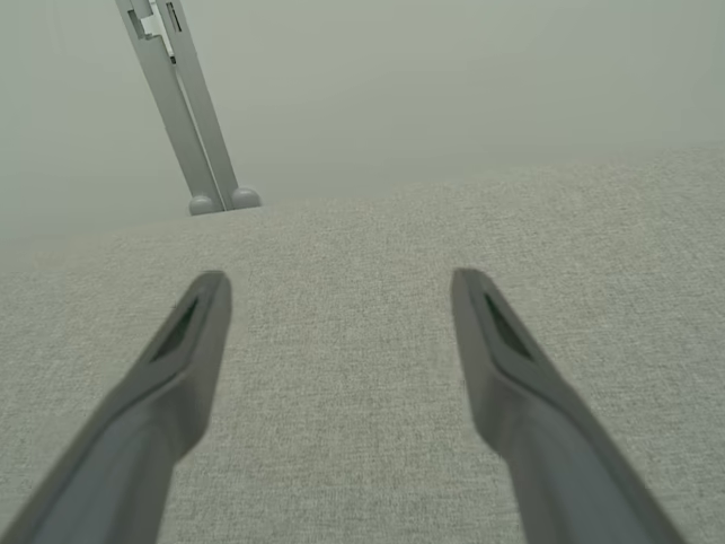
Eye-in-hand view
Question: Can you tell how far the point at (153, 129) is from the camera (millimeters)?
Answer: About 748mm

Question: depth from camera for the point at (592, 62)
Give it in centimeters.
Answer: About 71.5cm

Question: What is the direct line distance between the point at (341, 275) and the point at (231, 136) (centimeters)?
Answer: About 48.5cm

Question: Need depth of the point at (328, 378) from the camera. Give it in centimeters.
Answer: About 27.3cm

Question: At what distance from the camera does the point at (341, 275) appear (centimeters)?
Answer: About 34.4cm

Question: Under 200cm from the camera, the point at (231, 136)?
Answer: Yep

